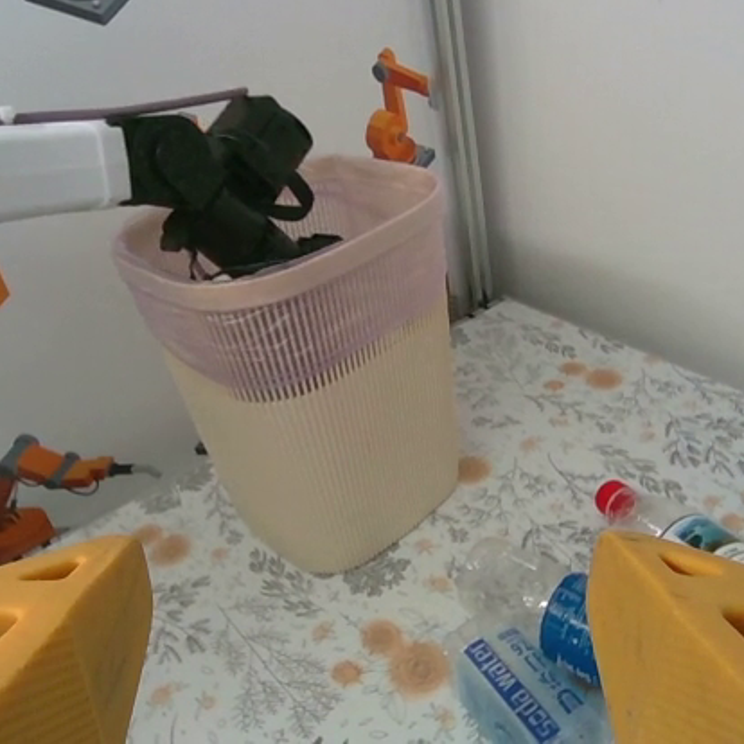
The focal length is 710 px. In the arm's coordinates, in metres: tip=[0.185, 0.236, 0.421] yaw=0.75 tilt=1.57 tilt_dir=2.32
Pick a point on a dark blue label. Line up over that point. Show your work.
Dark blue label: at (565, 635)
Going straight down, the gripper lands: below the picture
Offset right in the picture: about 0.074 m
Offset up in the picture: about 0.260 m
Picture right, in the arm's axes = (cos(yaw), sin(yaw)) = (cos(0.75), sin(0.75)) = (0.732, 0.682)
Picture up, in the arm's axes = (-sin(yaw), cos(yaw)) = (-0.682, 0.732)
Move = offset right * picture right + offset up * picture up = 0.074 * (0.732, 0.682) + 0.260 * (-0.682, 0.732) = (-0.123, 0.241) m
New position = tip + move = (0.185, 0.236) + (-0.123, 0.241) = (0.062, 0.477) m
Distance to move = sqrt((-0.123)^2 + 0.241^2) = 0.271 m
Lined up to begin with (within 0.02 m)? 0.271 >= 0.02, so no
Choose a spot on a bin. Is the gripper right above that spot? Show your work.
Bin: at (310, 365)
Going straight down, the gripper lands: below the picture
Offset right in the picture: about -0.073 m
Offset up in the picture: about 0.372 m
Picture right, in the arm's axes = (cos(yaw), sin(yaw)) = (cos(0.75), sin(0.75)) = (0.732, 0.682)
Picture up, in the arm's axes = (-sin(yaw), cos(yaw)) = (-0.682, 0.732)
Move = offset right * picture right + offset up * picture up = -0.073 * (0.732, 0.682) + 0.372 * (-0.682, 0.732) = (-0.307, 0.223) m
New position = tip + move = (0.185, 0.236) + (-0.307, 0.223) = (-0.122, 0.459) m
Distance to move = sqrt((-0.307)^2 + 0.223^2) = 0.379 m
Lined up (within 0.02 m)? 0.379 >= 0.02, so no
